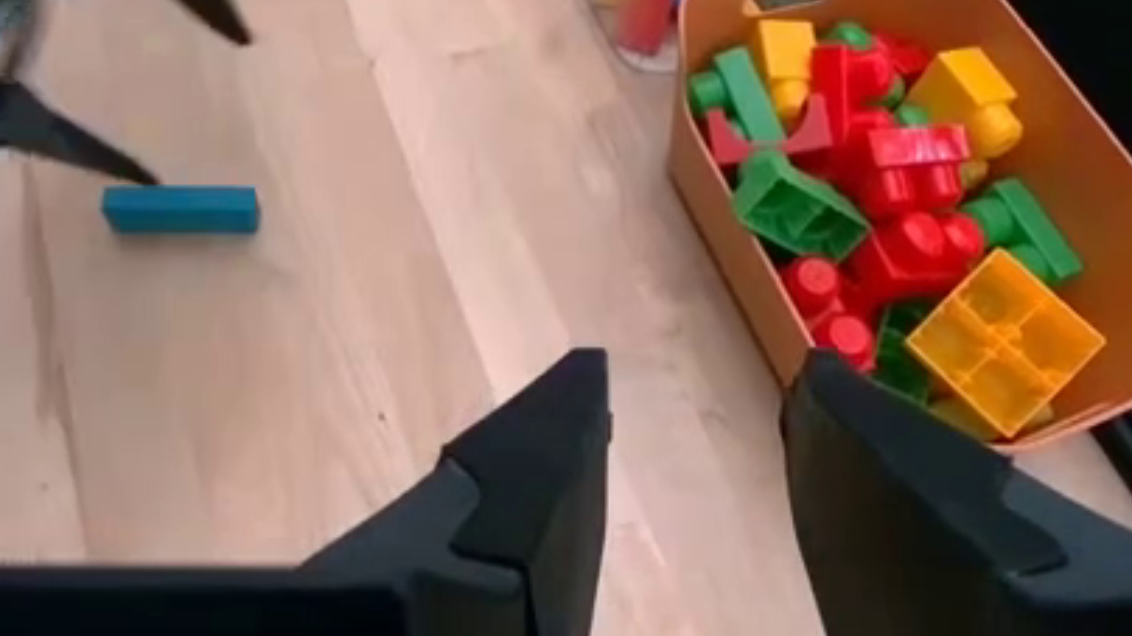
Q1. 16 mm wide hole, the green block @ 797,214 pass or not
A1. no

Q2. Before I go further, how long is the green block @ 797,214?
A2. 68 mm

